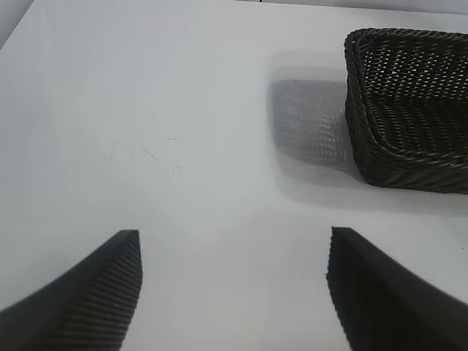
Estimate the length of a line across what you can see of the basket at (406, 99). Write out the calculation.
True size: about 19.3 cm
Edges: (406, 29), (406, 188)
Size in pixels = 188 - 29 = 159 px
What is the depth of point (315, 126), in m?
0.488
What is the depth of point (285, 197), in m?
0.418
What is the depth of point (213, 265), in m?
0.364
